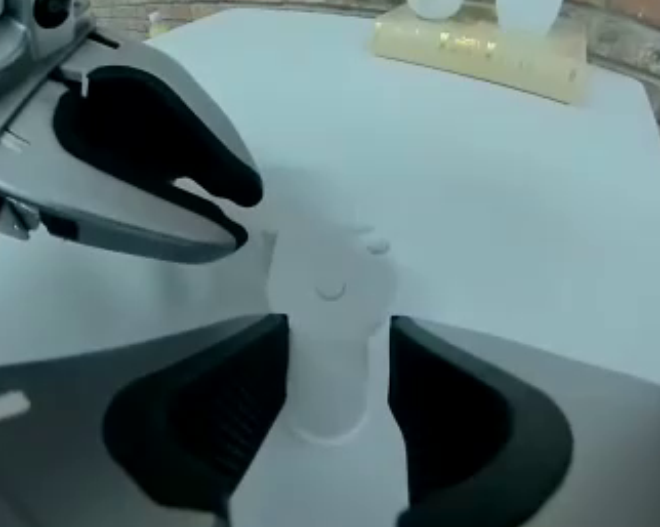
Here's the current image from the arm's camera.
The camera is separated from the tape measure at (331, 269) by 115mm.
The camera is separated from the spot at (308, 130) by 223mm.
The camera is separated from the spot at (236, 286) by 156mm.
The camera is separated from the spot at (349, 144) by 208mm.
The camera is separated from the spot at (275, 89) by 268mm.
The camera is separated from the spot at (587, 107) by 206mm.
